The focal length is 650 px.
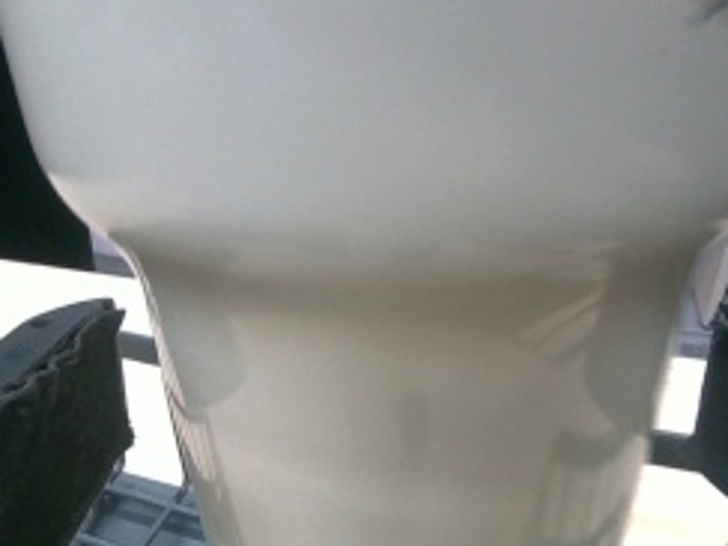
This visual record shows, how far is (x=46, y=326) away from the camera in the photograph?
0.084 meters

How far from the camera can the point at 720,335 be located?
8.8 centimetres

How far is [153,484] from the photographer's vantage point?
0.239 m

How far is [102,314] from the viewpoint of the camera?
0.087 m
